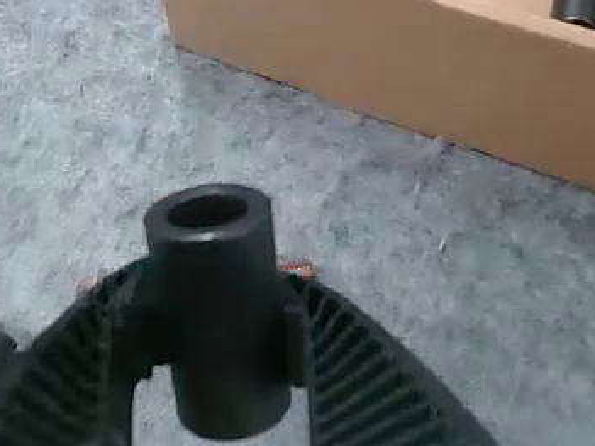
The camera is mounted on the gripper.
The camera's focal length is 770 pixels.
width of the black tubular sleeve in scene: 1 inch
